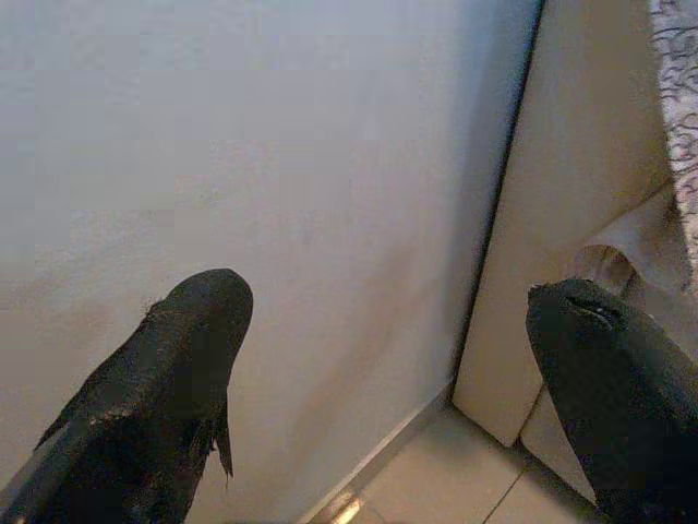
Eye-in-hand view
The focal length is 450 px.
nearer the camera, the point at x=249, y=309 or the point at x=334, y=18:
The point at x=249, y=309.
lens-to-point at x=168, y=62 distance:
222 mm.
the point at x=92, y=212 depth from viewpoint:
235 mm.
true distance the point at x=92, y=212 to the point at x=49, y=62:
74 mm.
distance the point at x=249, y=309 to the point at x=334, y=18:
235 mm.
